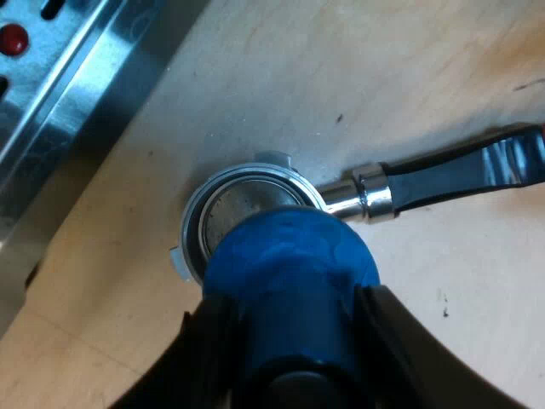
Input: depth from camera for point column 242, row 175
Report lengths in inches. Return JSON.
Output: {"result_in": 8.0}
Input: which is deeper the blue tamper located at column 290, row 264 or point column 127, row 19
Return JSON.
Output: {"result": "point column 127, row 19"}
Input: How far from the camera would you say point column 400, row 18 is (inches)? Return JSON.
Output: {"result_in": 9.6}
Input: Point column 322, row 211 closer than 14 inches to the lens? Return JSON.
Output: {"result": true}
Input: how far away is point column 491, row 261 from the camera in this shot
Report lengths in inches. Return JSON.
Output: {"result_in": 9.8}
